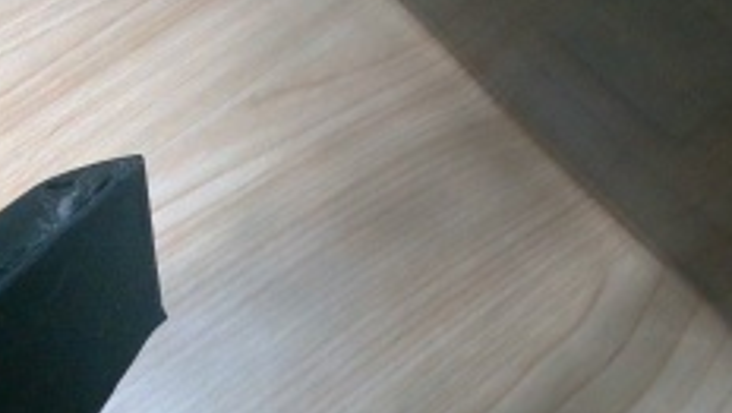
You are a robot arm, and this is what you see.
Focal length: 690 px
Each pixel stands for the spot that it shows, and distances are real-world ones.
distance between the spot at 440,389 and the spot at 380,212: 4.4 cm
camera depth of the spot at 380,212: 16.7 cm
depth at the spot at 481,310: 15.3 cm
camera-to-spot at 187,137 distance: 18.3 cm
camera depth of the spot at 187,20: 20.2 cm
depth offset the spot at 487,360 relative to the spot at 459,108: -3.1 cm
